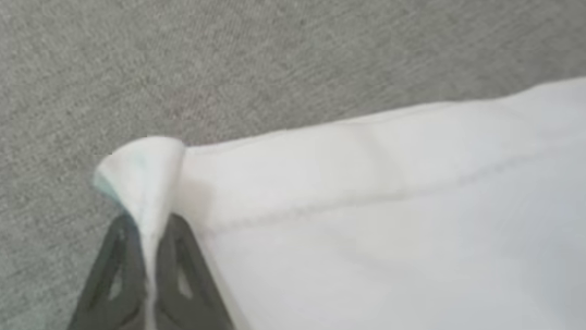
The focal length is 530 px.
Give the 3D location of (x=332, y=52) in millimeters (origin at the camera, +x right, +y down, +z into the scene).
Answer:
(8, -26, 131)

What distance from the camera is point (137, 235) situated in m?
0.090

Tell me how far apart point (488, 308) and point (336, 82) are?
55 mm

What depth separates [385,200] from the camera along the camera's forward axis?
113 mm

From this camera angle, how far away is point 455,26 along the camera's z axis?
14.0 centimetres

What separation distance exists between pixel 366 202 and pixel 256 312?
0.032m

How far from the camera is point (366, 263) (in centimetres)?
10.6

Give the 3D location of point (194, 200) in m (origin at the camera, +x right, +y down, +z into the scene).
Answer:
(-0.019, 0.007, 0.105)

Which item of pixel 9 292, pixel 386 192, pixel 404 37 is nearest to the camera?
pixel 9 292

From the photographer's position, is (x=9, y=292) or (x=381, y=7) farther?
(x=381, y=7)

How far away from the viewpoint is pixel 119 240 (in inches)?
3.49

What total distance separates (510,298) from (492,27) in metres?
0.066

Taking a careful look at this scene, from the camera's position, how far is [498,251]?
112 millimetres

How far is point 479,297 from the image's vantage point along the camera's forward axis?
107mm

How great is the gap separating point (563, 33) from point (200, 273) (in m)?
0.108

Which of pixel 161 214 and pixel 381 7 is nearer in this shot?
pixel 161 214

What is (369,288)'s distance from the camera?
0.104m

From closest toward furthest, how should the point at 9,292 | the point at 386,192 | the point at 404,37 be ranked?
the point at 9,292, the point at 386,192, the point at 404,37

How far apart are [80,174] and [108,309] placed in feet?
0.137

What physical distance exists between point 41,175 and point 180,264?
0.040 metres

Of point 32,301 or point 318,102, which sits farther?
point 318,102

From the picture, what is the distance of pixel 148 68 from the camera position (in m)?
0.120

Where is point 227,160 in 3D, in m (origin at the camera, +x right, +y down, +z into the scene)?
(-0.014, -0.001, 0.112)
